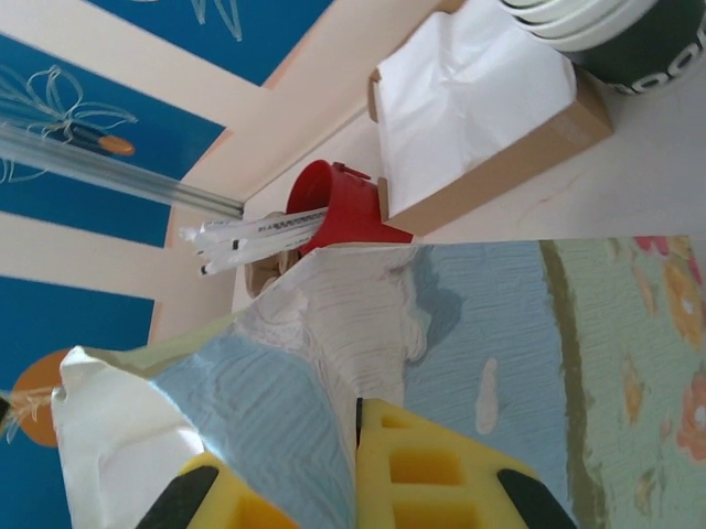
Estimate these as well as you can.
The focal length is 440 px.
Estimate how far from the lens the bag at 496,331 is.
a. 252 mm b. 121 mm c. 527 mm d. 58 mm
b
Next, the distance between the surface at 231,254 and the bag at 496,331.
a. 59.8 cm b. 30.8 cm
b
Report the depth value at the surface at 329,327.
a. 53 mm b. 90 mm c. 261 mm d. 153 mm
b
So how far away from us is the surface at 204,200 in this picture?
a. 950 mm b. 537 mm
a
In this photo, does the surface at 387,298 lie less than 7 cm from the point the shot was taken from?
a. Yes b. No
b
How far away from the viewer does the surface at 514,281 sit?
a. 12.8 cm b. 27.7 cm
a
